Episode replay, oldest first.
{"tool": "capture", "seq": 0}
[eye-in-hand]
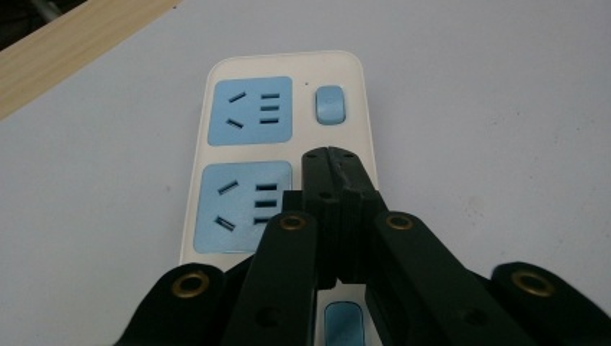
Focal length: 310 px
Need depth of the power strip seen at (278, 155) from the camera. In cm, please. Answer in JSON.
{"estimate_cm": 12.1}
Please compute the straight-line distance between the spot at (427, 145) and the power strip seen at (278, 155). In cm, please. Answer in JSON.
{"estimate_cm": 7.5}
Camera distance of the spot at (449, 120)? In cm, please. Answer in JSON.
{"estimate_cm": 15.5}
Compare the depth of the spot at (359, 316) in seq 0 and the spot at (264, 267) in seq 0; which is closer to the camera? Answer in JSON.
{"estimate": "spot at (264, 267) in seq 0"}
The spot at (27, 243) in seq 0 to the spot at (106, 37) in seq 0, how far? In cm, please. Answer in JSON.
{"estimate_cm": 16.1}
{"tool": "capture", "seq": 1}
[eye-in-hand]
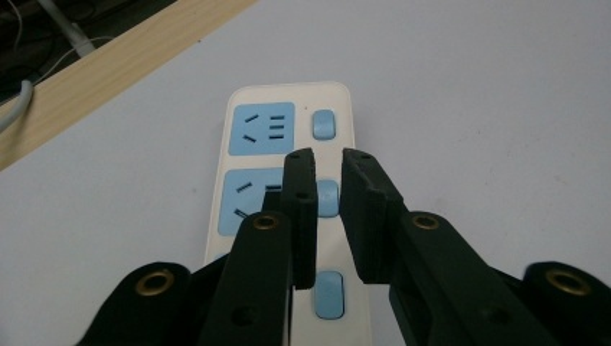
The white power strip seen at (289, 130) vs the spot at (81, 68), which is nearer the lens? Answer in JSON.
{"estimate": "white power strip seen at (289, 130)"}
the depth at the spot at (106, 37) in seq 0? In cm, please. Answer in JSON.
{"estimate_cm": 23.1}
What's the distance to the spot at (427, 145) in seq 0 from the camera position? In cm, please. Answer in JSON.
{"estimate_cm": 15.0}
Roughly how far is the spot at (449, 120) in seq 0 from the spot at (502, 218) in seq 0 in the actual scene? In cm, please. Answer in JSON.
{"estimate_cm": 5.2}
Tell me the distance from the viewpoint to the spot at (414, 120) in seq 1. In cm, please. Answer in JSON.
{"estimate_cm": 19.7}
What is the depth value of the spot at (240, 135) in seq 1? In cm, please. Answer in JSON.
{"estimate_cm": 16.7}
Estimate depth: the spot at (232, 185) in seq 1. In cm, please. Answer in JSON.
{"estimate_cm": 15.3}
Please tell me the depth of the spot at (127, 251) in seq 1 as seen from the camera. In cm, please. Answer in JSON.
{"estimate_cm": 17.3}
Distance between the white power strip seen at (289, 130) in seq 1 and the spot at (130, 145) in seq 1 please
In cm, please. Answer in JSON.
{"estimate_cm": 11.7}
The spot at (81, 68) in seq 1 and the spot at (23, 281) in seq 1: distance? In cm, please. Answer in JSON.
{"estimate_cm": 19.6}
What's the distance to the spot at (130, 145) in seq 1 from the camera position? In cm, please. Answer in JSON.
{"estimate_cm": 20.8}
